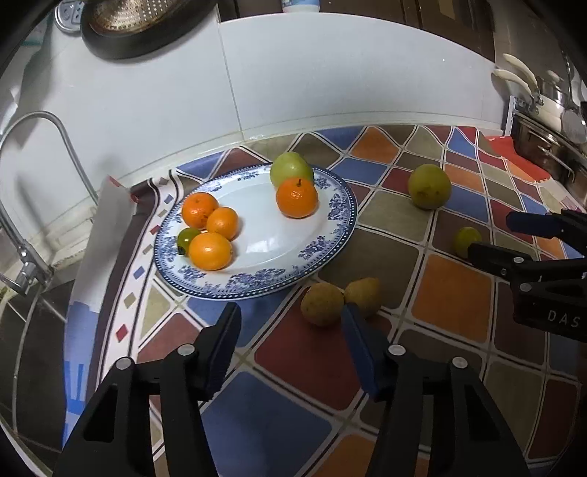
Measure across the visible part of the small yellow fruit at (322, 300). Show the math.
Actual span ~ 2.7 cm
Opposite edges: (316, 325), (327, 282)
Span in the image = sqrt((327 - 316)**2 + (325 - 282)**2) = 44 px
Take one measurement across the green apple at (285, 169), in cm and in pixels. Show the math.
Actual span ~ 4.4 cm
Opposite edges: (270, 171), (310, 166)
Span in the image = sqrt((310 - 270)**2 + (171 - 166)**2) = 40 px
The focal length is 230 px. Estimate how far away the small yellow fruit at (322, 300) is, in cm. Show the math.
Distance from the camera = focal length * actual span / span in the image = 230 * 2.7 / 44 = 14.1 cm
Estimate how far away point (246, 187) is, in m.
0.283
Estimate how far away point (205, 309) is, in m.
0.163
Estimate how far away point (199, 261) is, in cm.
17.4
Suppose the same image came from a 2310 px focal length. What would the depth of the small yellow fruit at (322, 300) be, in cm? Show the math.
Distance from the camera = focal length * actual span / span in the image = 2310 * 2.7 / 44 = 141.8 cm
